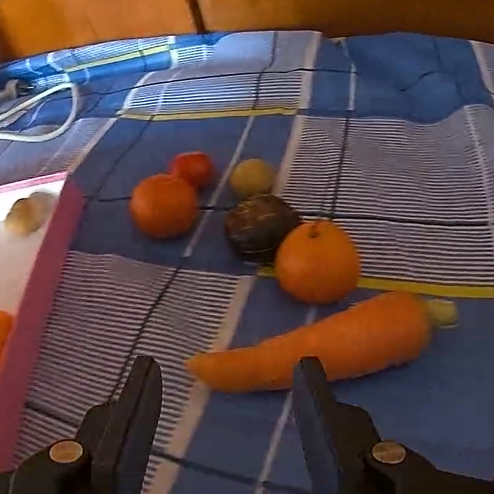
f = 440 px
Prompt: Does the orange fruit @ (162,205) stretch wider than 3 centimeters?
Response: yes

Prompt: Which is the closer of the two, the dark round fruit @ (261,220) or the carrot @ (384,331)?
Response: That's the carrot.

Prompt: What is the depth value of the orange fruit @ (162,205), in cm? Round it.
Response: Depth: 25 centimeters.

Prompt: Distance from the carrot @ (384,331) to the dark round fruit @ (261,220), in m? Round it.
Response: I get 0.09 meters.

